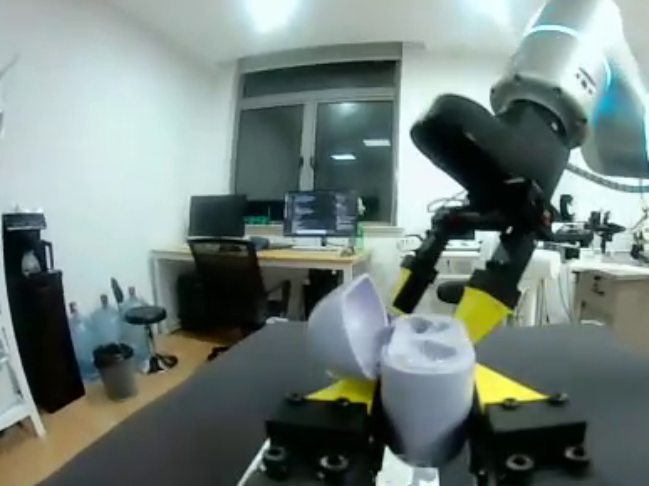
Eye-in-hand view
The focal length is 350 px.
(1) Work out which of the case located at (x=425, y=386) and the surface at (x=646, y=260) is closer to the camera.
A: the surface at (x=646, y=260)
B: the case located at (x=425, y=386)
Solution: B
(2) what's the real distance the surface at (x=289, y=175) to the case located at (x=425, y=386)
A: 29.69m
B: 6.76m
C: 14.17m
D: 3.23m
Solution: D
(3) Which is closest to the camera between the surface at (x=514, y=250) and the surface at (x=321, y=54)?
A: the surface at (x=321, y=54)
B: the surface at (x=514, y=250)
Solution: B
(4) distance from camera to the surface at (x=354, y=10)?
A: 1.01m
B: 2.23m
C: 1.50m
Solution: B
(5) Of the surface at (x=289, y=175) and the surface at (x=215, y=27), which sits deeper in the scene?
A: the surface at (x=215, y=27)
B: the surface at (x=289, y=175)
Solution: B
(6) Could you estimate how far the surface at (x=136, y=227) is from the camera?
A: 1.33m
B: 4.54m
C: 2.46m
D: 8.41m
Solution: C
